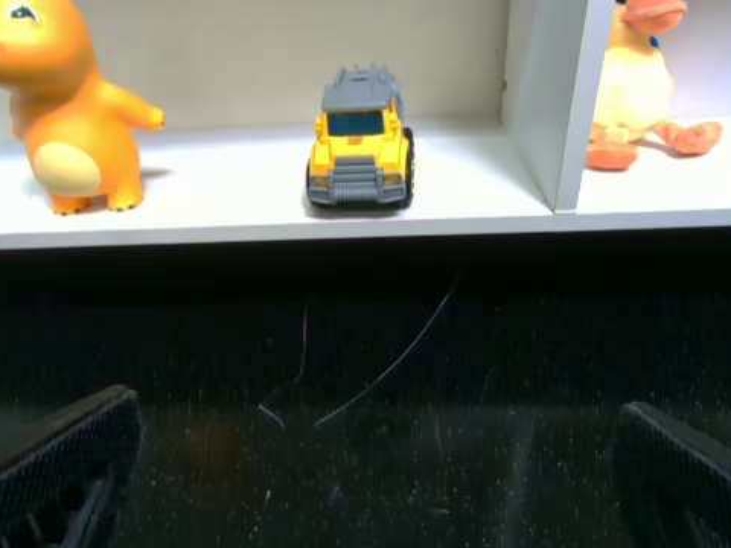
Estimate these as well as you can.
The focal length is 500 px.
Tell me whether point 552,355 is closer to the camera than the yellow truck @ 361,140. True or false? false
